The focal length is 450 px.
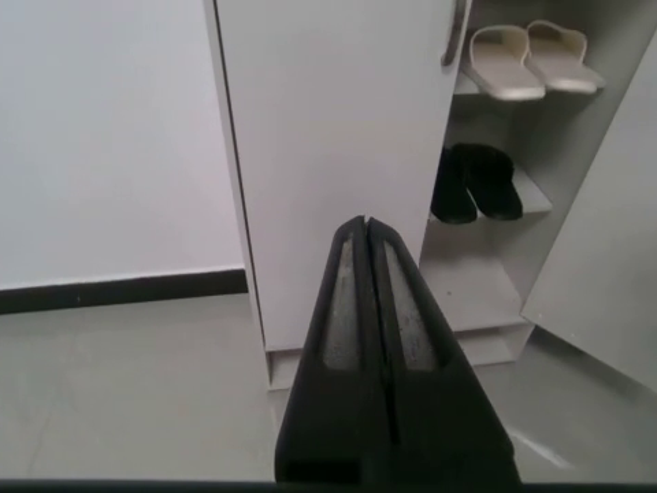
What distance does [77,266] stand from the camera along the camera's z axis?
105.6cm

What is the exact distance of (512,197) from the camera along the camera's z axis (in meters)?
0.83

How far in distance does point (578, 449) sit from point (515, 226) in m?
0.48

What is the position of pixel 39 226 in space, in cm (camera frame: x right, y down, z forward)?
(-63.2, -4.3, 96.8)

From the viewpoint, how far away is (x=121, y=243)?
102.9cm

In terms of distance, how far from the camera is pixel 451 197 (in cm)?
81.6

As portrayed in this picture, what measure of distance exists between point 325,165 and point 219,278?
0.63 m

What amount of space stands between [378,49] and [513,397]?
0.82 meters

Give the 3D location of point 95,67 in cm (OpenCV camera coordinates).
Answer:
(-40.5, -31.0, 77.3)

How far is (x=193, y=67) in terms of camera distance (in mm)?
795

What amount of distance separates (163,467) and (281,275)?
47.7 cm

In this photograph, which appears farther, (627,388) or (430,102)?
(627,388)

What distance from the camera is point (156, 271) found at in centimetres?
109.9

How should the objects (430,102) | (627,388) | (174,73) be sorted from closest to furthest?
(430,102)
(174,73)
(627,388)

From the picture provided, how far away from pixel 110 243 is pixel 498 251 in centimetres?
90.6

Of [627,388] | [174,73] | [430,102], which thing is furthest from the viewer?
[627,388]

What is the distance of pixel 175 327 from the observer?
1091 mm

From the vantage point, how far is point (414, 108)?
0.57m

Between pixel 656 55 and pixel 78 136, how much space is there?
3.090 ft

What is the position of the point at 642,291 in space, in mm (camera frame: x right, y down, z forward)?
(528, 75, 742)

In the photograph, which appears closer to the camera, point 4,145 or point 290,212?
point 290,212

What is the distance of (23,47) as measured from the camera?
739 millimetres
